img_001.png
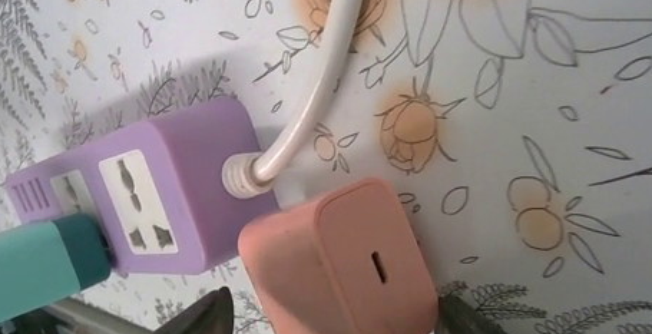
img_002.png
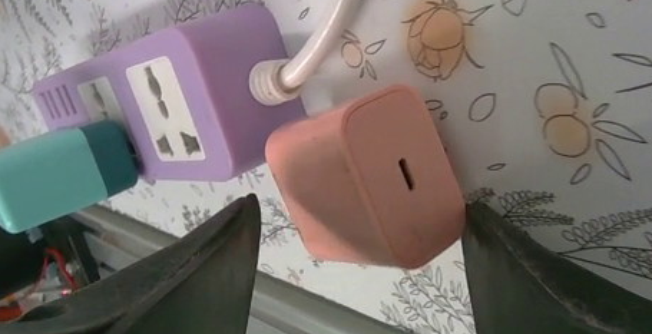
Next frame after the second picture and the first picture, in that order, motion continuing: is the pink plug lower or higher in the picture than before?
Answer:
Lower.
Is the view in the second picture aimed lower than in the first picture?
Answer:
Yes.
